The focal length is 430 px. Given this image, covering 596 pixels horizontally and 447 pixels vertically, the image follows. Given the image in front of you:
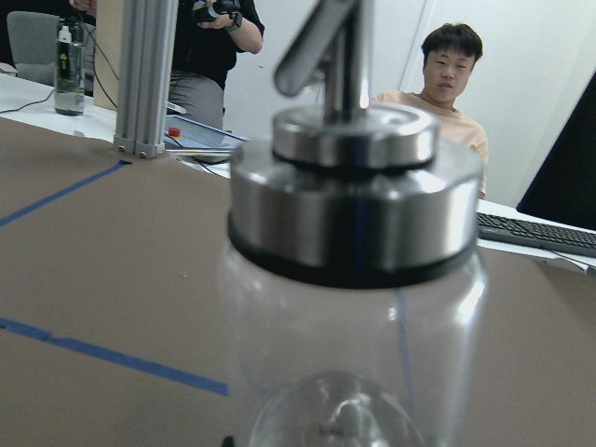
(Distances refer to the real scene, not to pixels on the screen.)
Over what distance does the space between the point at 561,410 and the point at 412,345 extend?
0.154 m

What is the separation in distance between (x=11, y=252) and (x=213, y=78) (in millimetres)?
1410

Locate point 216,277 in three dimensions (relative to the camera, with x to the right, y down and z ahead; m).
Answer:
(-0.078, 0.052, 0.404)

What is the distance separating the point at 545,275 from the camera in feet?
1.970

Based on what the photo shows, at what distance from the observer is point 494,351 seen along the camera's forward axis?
399mm

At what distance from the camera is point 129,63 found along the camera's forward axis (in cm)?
58.3

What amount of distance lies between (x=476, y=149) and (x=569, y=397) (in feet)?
4.477

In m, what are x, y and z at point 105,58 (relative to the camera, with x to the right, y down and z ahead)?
(-0.543, -0.461, 1.208)

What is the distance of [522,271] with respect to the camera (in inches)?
23.32

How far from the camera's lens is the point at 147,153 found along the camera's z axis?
62.9cm

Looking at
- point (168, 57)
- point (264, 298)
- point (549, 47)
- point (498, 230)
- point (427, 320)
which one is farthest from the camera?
point (549, 47)

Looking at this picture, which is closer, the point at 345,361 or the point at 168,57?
the point at 345,361

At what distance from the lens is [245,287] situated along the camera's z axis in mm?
308

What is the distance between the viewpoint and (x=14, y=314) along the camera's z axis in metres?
0.302

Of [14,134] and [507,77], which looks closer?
[14,134]

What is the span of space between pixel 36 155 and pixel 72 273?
0.287m

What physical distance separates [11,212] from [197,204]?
19.8cm

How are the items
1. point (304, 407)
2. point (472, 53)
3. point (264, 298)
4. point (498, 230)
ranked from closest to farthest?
point (304, 407) → point (264, 298) → point (498, 230) → point (472, 53)

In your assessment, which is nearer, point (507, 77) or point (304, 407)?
point (304, 407)

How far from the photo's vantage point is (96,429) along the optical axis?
9.37 inches

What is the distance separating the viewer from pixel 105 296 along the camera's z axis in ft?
1.124

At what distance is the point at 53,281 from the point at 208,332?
0.435 feet

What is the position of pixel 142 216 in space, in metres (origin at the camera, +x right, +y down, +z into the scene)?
(-0.175, -0.006, 0.482)
